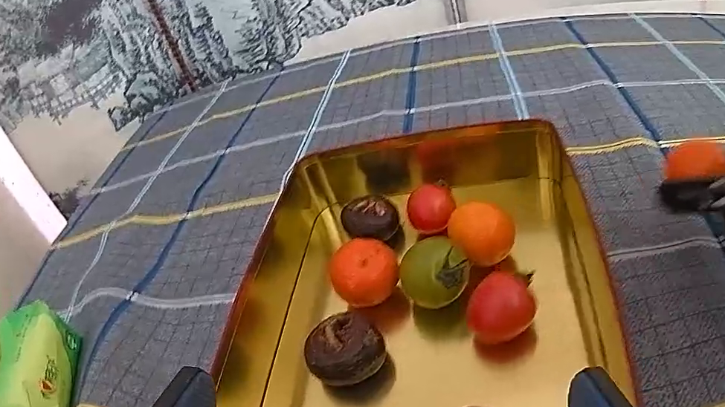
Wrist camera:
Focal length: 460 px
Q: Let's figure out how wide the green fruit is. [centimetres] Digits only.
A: 3.6
